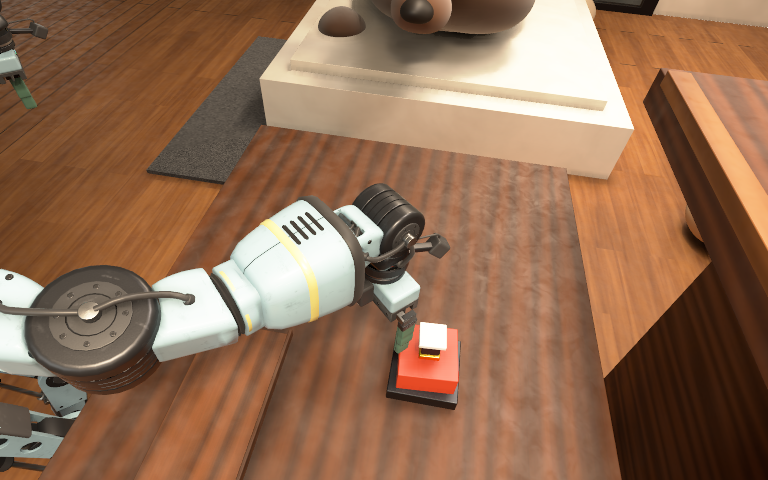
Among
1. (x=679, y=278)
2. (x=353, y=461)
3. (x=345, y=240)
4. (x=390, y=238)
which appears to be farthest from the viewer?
(x=679, y=278)

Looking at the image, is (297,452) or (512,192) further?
(512,192)

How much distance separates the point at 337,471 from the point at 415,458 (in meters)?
0.113

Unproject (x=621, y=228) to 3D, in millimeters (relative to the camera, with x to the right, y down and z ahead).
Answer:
(1153, -56, 2190)

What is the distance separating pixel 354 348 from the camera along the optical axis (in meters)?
0.768

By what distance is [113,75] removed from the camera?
2896 mm

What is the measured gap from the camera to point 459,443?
671mm

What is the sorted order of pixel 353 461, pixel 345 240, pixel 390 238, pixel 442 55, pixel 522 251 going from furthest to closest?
pixel 442 55, pixel 522 251, pixel 353 461, pixel 390 238, pixel 345 240

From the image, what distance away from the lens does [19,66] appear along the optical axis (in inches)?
35.53

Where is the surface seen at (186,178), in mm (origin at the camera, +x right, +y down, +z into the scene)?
(-984, -306, 2249)

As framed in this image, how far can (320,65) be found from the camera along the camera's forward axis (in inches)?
93.41

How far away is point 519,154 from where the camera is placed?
7.927 ft

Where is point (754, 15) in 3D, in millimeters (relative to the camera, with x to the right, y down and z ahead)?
(3292, -1995, 4010)

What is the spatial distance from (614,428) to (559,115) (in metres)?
1.507

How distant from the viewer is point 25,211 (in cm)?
205.4

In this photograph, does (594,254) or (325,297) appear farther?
(594,254)

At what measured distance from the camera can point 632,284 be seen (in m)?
1.957

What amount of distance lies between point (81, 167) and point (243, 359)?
2.098m

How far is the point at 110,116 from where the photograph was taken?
259.0cm

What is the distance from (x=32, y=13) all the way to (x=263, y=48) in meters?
1.881

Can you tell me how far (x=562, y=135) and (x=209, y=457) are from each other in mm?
2189

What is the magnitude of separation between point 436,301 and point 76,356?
1.958 feet

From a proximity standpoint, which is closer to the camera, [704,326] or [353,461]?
[353,461]
